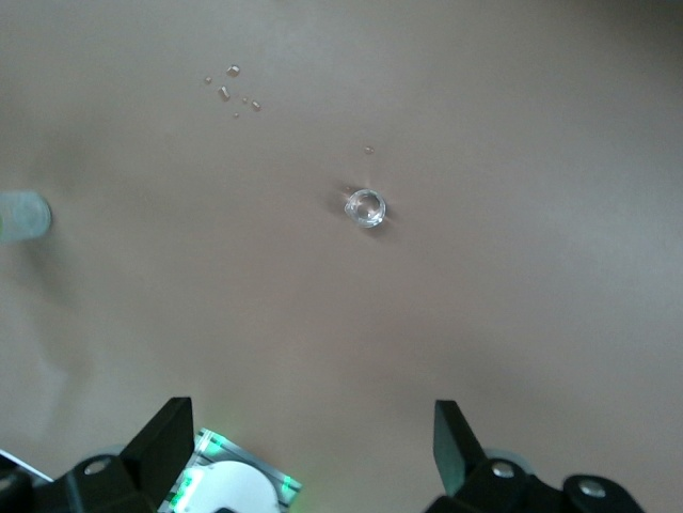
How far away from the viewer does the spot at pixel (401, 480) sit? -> approximately 67.1 centimetres
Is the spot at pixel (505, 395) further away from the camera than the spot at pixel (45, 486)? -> yes
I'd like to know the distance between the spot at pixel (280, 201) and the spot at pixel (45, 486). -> approximately 51.5 centimetres
